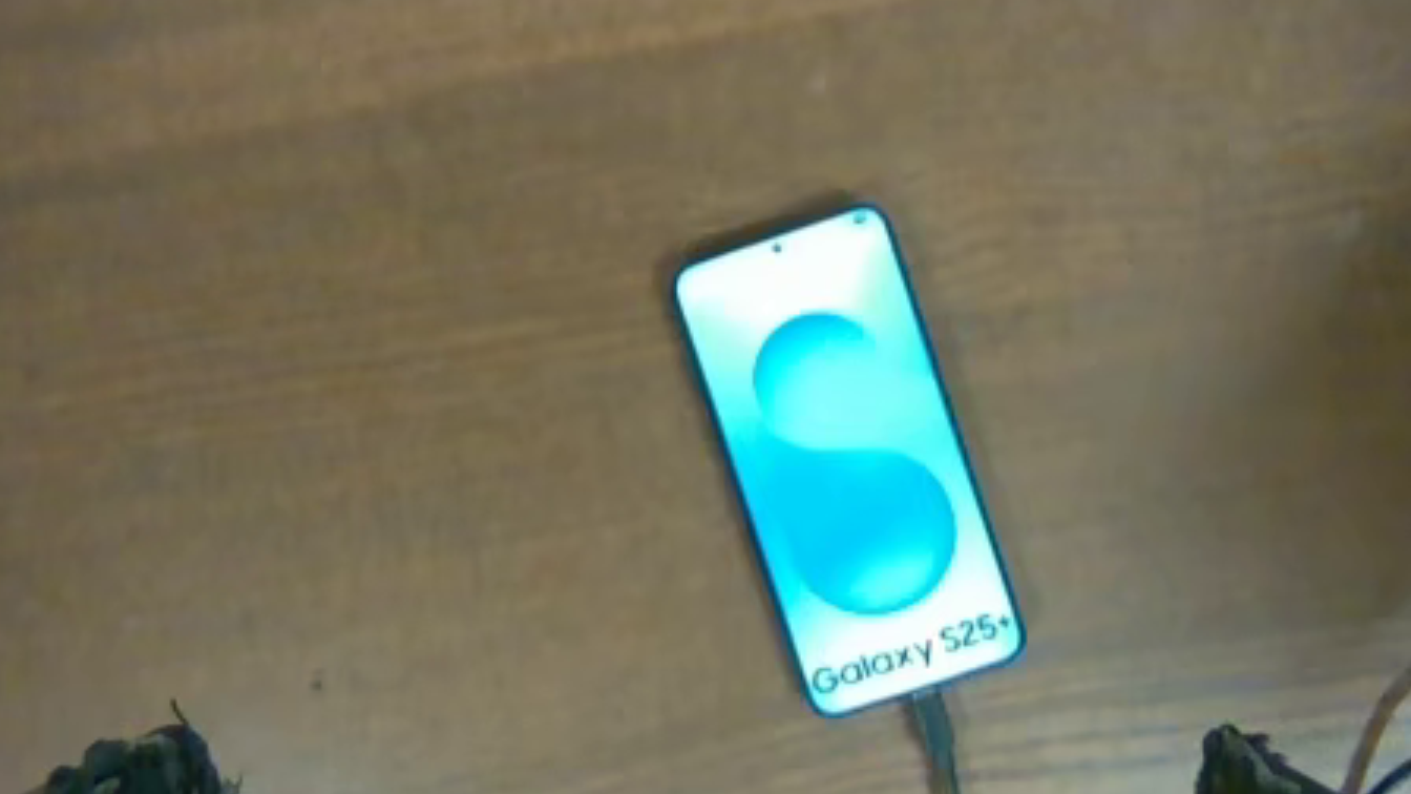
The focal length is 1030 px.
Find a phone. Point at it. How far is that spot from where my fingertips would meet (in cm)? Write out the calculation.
Where the fingertips would meet: at (717, 793), depth ≈ 9.5 cm
Phone: at (798, 307), depth ≈ 33.8 cm
Forward = object depth - fingertip depth = 33.8 - 9.5 = 24.3 cm
Right of the fingertips ≈ 2.4 cm
Down from the fingertips ≈ -7.5 cm
Distance = sqrt(forward^2 + right^2 + down^2) = sqrt(24.3^2 + 2.4^2 + (-7.5)^2) = 25.5 cm
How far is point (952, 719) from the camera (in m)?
0.348
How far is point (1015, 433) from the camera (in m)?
0.347
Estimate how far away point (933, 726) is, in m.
0.348
